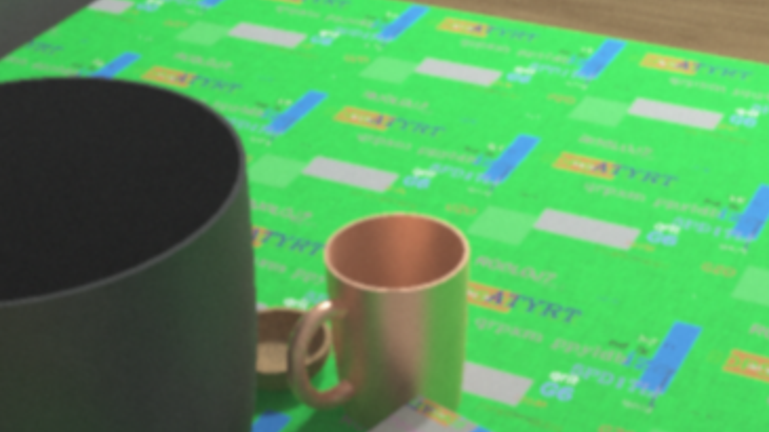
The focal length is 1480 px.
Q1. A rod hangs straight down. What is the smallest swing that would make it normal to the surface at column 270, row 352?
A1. 1°

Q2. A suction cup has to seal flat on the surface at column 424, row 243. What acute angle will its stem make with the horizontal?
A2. 0°

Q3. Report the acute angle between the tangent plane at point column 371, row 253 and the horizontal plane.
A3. 89°

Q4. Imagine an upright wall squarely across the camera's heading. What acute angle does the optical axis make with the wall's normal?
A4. 31°

